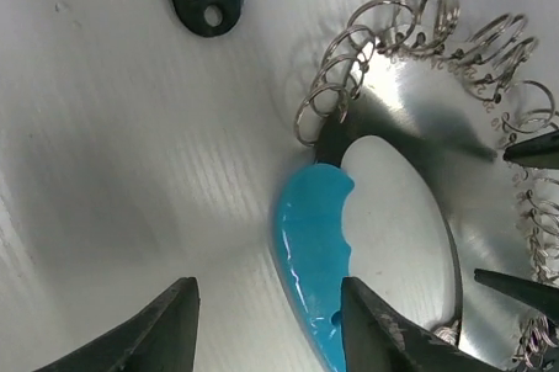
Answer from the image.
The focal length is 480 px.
**how far do I still have to push forward to be even with the light-blue oblong handle at pixel (312,245)**
Roughly 0.024 meters.

**How far left or right of the fingertips is the light-blue oblong handle at pixel (312,245)?**
Around 0.016 meters to the right.

